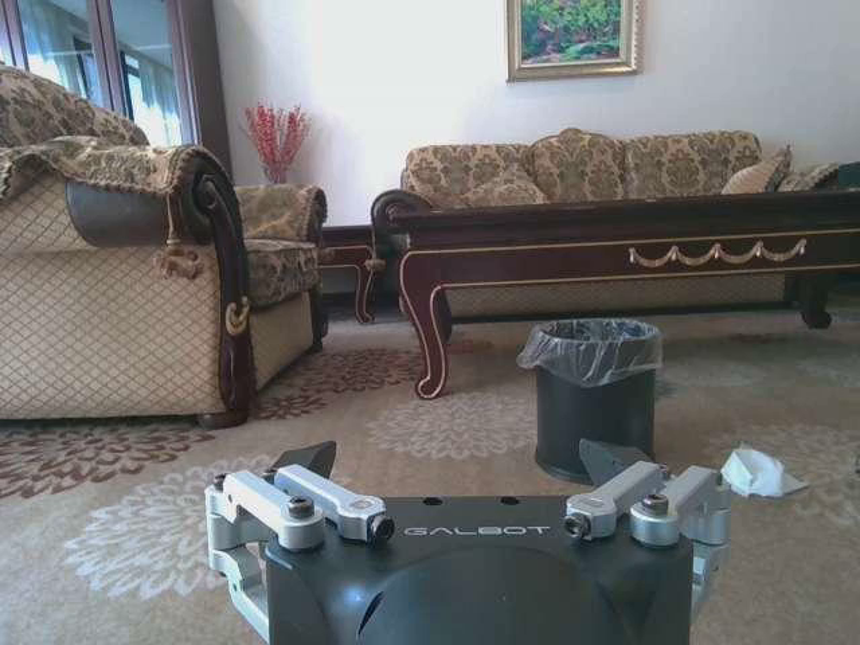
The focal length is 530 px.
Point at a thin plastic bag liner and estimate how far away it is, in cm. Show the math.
Position in the image: (593, 352)
Edge pixels: (520, 352), (661, 352)
Size in the image = 661 − 520 = 141 px
Physical size ≈ 24.2 cm
Distance from the camera = focal length × physical size / size in the image = 530 × 24.2 / 141 = 91.0 cm
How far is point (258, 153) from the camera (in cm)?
339.7
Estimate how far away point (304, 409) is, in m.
1.44
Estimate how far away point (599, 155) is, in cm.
304.0
